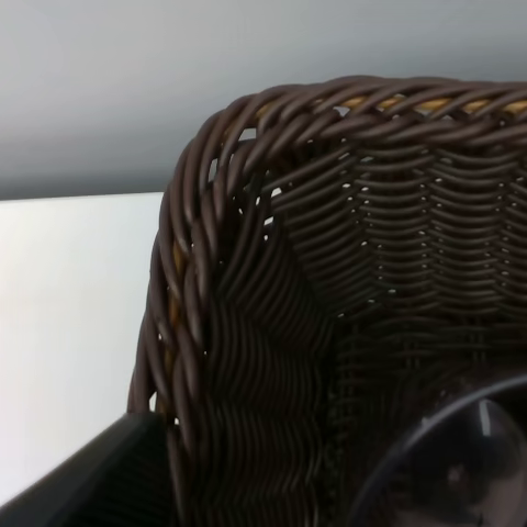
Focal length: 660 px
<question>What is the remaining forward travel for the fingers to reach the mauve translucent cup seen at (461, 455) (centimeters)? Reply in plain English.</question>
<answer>I'd say 5.4 cm.</answer>
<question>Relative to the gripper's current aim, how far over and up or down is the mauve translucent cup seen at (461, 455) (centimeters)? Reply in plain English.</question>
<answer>2.7 cm to the right and 4.9 cm down.</answer>
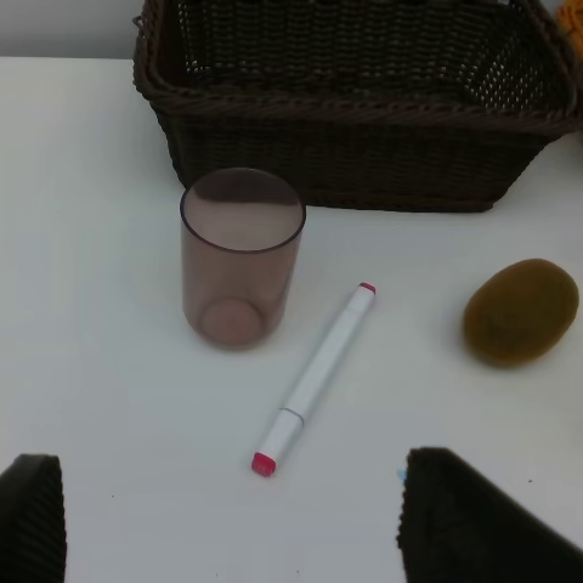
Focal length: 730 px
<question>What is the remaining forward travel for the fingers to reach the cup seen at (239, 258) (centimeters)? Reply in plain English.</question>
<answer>I'd say 27.0 cm.</answer>
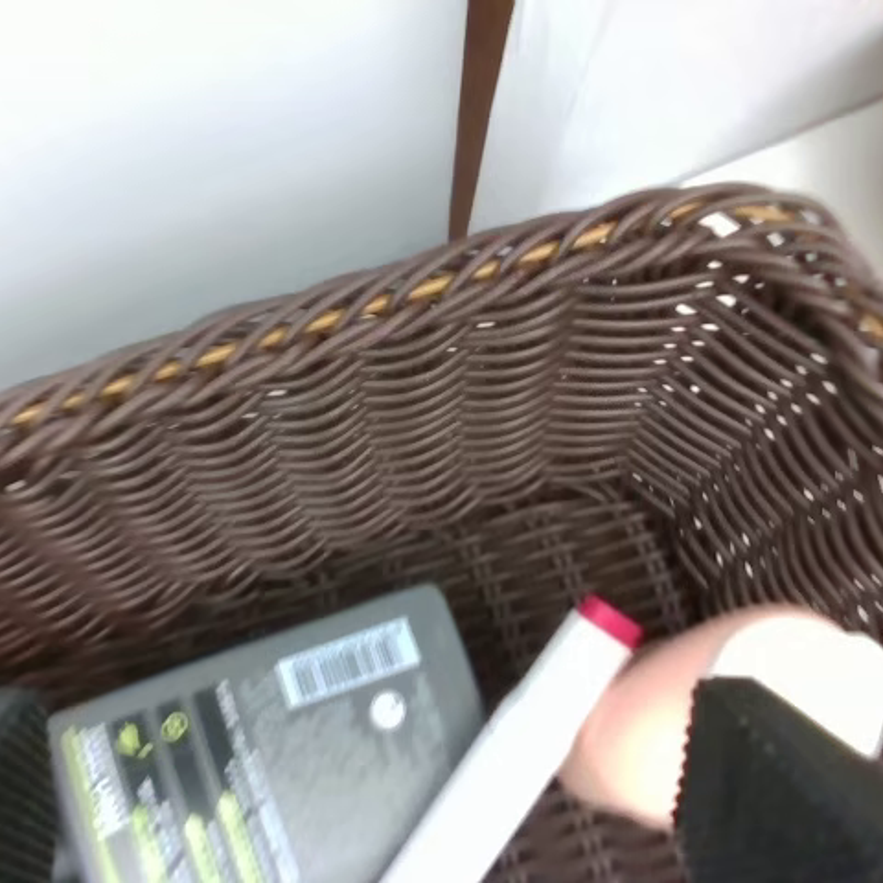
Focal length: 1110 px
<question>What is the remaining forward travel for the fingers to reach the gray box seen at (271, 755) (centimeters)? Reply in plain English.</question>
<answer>I'd say 10.5 cm.</answer>
